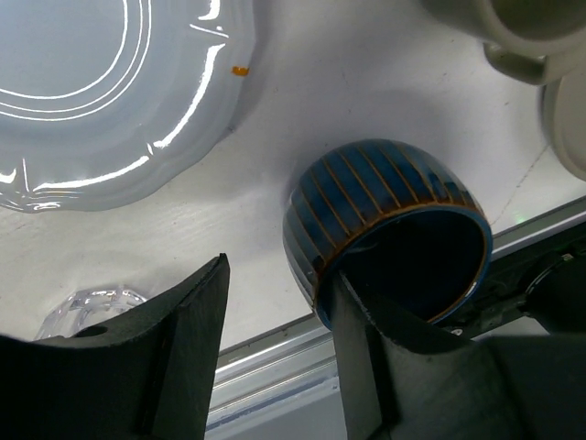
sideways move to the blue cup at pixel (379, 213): right by 4 cm
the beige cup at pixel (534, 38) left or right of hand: right
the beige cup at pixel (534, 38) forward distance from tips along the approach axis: 3 cm
